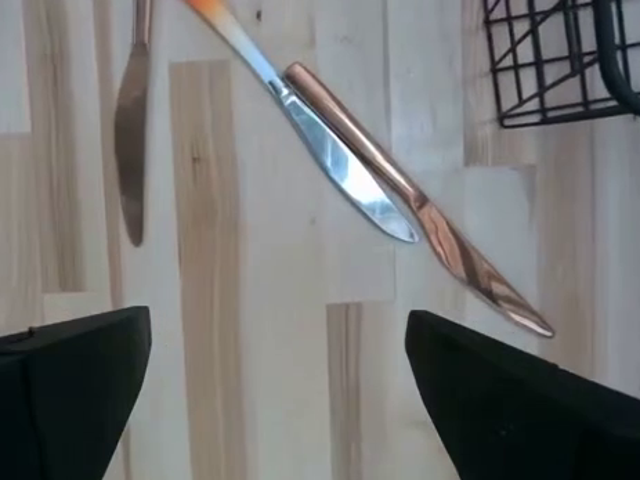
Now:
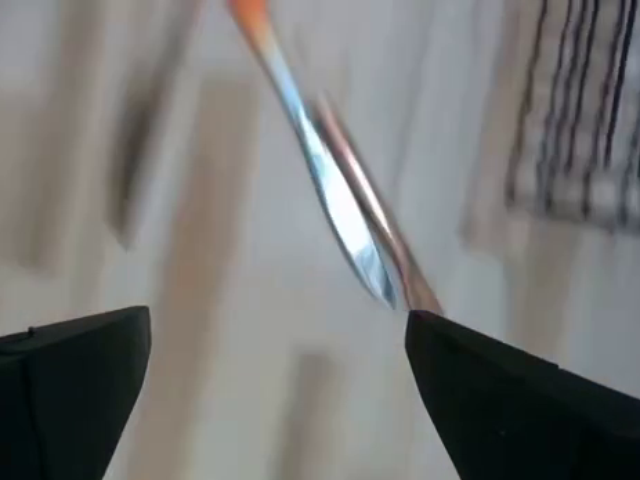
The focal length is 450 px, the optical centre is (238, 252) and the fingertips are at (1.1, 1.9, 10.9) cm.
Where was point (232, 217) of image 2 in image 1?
[235, 196]
